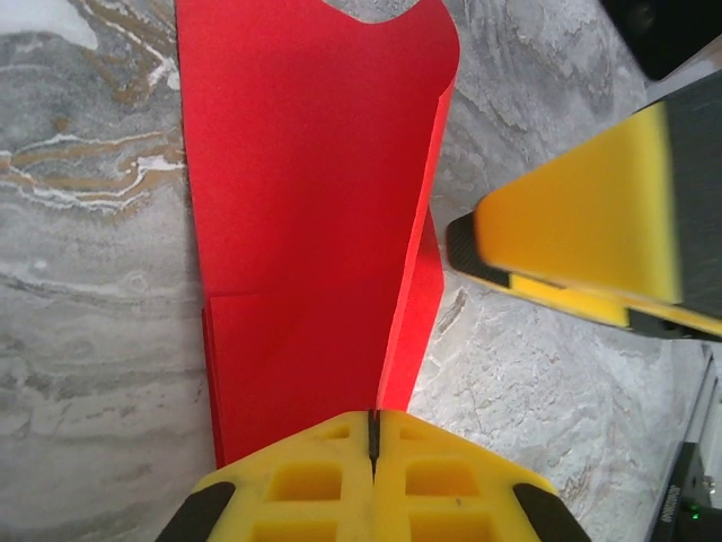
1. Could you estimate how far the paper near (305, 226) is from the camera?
122 mm
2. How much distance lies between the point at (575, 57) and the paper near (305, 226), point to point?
312 mm
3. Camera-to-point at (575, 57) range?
331 mm
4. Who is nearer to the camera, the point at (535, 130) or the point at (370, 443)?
the point at (370, 443)
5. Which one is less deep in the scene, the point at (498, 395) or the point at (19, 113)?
the point at (19, 113)
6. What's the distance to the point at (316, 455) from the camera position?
71 mm
